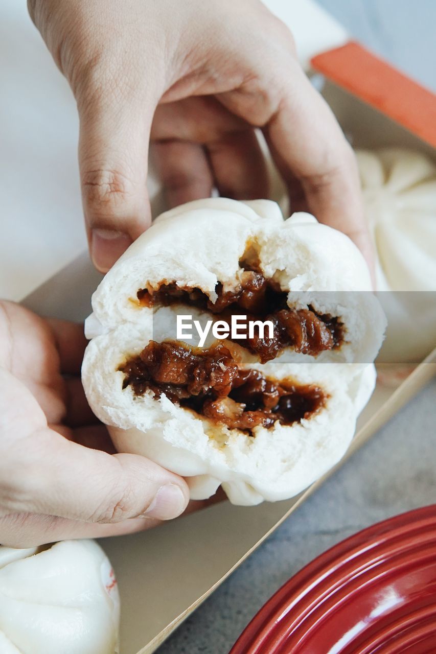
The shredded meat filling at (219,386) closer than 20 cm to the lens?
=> No.
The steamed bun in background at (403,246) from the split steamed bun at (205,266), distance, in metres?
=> 0.127 m.
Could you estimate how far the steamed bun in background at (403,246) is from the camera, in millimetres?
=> 369 mm.
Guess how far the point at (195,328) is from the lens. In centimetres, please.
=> 28.2 cm.
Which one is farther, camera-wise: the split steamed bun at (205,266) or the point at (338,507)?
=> The point at (338,507).
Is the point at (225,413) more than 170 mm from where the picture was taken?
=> Yes.
